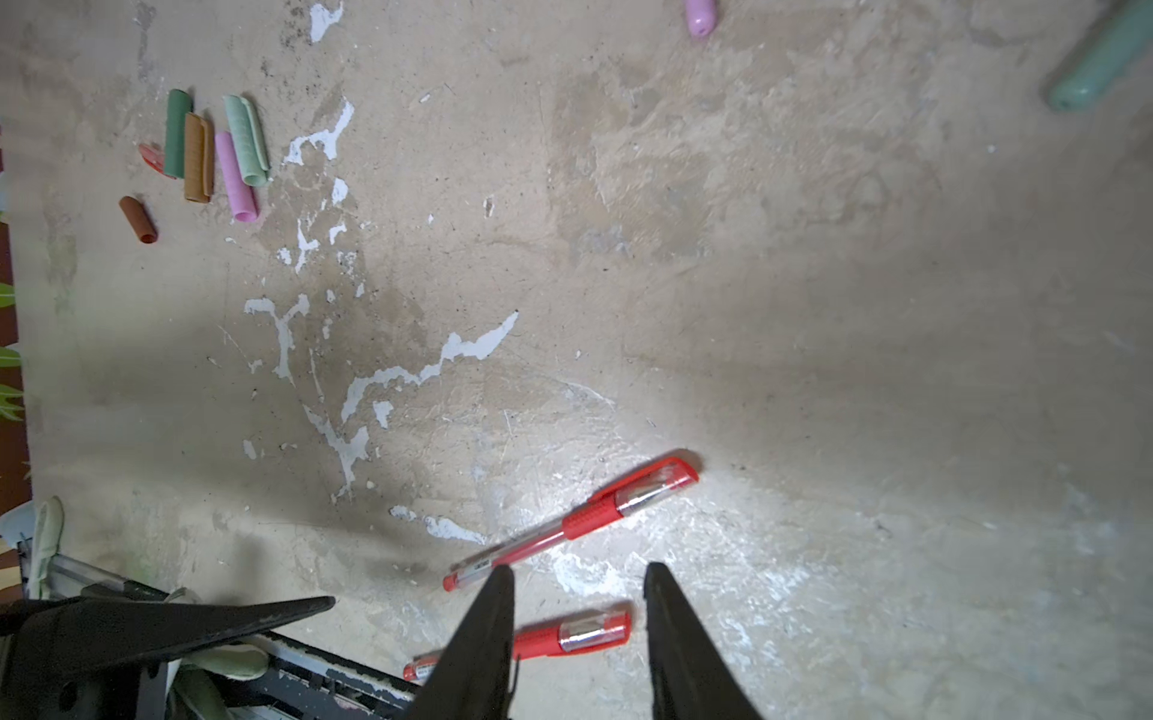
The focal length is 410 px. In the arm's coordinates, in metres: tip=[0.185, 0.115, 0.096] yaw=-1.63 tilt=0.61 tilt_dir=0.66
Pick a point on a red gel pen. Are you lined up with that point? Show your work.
Red gel pen: pixel (666, 476)
Spot straight below the gripper: (659, 484)
Error right in the image ≈ 0.003 m
Error up in the image ≈ 0.003 m
Image right, in the arm's axes = (cos(yaw), sin(yaw)) = (cos(-1.63), sin(-1.63)) = (-0.059, -0.998)
Image up, in the arm's axes = (-sin(yaw), cos(yaw)) = (0.998, -0.059)
Move = error right · image right + error up · image up = 0.003 · (-0.059, -0.998) + 0.003 · (0.998, -0.059) = (0.003, -0.003) m
Goal = tip + move = (0.185, 0.115) + (0.003, -0.003) = (0.188, 0.112) m
Length of the move = √(0.003² + (-0.003)²) = 0.004 m
Lined up (within 0.02 m)? 0.004 < 0.02, so yes
